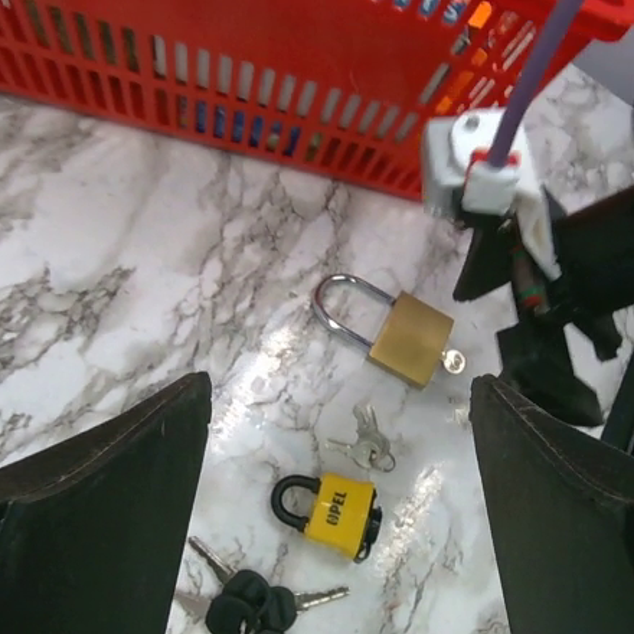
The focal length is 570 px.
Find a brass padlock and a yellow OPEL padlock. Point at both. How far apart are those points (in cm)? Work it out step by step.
Brass padlock: pixel (409, 346), depth ≈ 43.5 cm
Yellow OPEL padlock: pixel (346, 520), depth ≈ 35.3 cm
Offset across the image ≈ 11.5 cm
Depth offset = 43.5 − 35.3 = 8.2 cm
Distance = √(offset across the image² + depth offset²) = √(11.5² + 8.2²) = 14.1 cm
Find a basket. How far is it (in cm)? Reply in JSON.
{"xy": [304, 67], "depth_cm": 37.8}
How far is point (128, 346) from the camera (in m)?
0.388
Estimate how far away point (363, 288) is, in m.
0.464
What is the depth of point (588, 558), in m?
0.073
